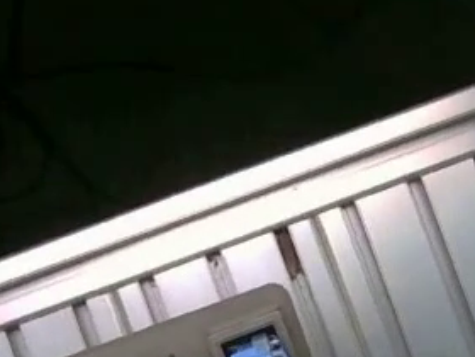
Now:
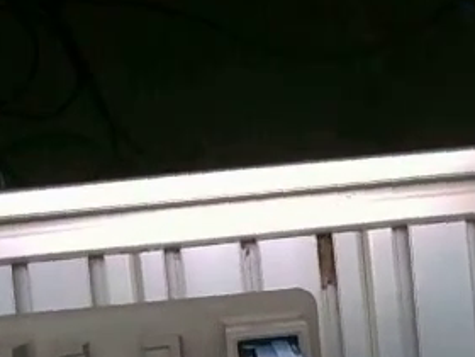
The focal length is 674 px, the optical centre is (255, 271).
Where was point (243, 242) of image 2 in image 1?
[208, 255]
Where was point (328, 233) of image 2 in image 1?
[283, 227]
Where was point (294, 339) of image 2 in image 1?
[271, 329]
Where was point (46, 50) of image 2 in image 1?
[10, 132]
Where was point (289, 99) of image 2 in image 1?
[248, 117]
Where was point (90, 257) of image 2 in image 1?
[74, 305]
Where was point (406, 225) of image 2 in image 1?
[352, 201]
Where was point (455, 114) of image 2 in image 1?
[409, 90]
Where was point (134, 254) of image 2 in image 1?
[113, 292]
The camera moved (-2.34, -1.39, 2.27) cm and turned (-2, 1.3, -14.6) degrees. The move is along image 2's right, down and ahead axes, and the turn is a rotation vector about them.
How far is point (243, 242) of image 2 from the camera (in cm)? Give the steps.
Match in image 1: (208, 255)
Lens distortion: small
Without the rotation = (208, 255) rotated by (2, -1.3, 14.6) degrees = (201, 218)
Parallax in x = 201 - 243 = -42 px
Pixels from centre = 201 - 255 = -54 px
Depth = (focal length * move right - pixels from centre * move ahead) / parallax = (674 * (-2.34) - (-54) * 2.27) / (-42) = (-1577.16 - (-122.58)) / (-42) = -1454.58 / (-42) = 34.6 cm
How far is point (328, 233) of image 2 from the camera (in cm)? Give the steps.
Match in image 1: (283, 227)
Lens distortion: small
Without the rotation = (283, 227) rotated by (2, -1.3, 14.6) degrees = (281, 210)
Parallax in x = 281 - 328 = -47 px
Pixels from centre = 281 - 255 = 26 px
Depth = (focal length * move right - pixels from centre * move ahead) / parallax = (674 * (-2.34) - 26 * 2.27) / (-47) = (-1577.16 - 59.02) / (-47) = -1636.18 / (-47) = 34.8 cm
